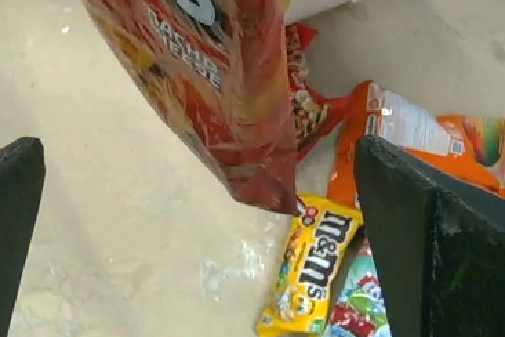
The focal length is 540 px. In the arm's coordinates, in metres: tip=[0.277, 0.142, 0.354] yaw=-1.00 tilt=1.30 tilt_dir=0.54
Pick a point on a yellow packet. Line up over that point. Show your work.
Yellow packet: at (323, 229)
Spot straight below the gripper: (163, 265)
Error right in the picture ≈ 0.135 m
Error up in the picture ≈ 0.027 m
Picture right, in the arm's axes = (cos(yaw), sin(yaw)) = (cos(-1.00), sin(-1.00)) = (0.540, -0.841)
Picture up, in the arm's axes = (-sin(yaw), cos(yaw)) = (0.841, 0.540)
Move = error right × picture right + error up × picture up = 0.135 × (0.540, -0.841) + 0.027 × (0.841, 0.540) = (0.096, -0.099) m
Goal = tip + move = (0.277, 0.142) + (0.096, -0.099) = (0.373, 0.043) m
Length of the move = √(0.096² + (-0.099)²) = 0.138 m
Lined up before the move (within 0.02 m)? 0.138 ≥ 0.02, so no
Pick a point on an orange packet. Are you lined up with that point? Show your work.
Orange packet: at (471, 147)
Spot straight below the gripper: (163, 265)
Error right in the picture ≈ 0.279 m
Error up in the picture ≈ 0.101 m
Picture right, in the arm's axes = (cos(yaw), sin(yaw)) = (cos(-1.00), sin(-1.00)) = (0.540, -0.841)
Picture up, in the arm's axes = (-sin(yaw), cos(yaw)) = (0.841, 0.540)
Move = error right × picture right + error up × picture up = 0.279 × (0.540, -0.841) + 0.101 × (0.841, 0.540) = (0.236, -0.180) m
Goal = tip + move = (0.277, 0.142) + (0.236, -0.180) = (0.513, -0.038) m
Length of the move = √(0.236² + (-0.180)²) = 0.297 m
Lined up (within 0.02 m)? 0.297 ≥ 0.02, so no
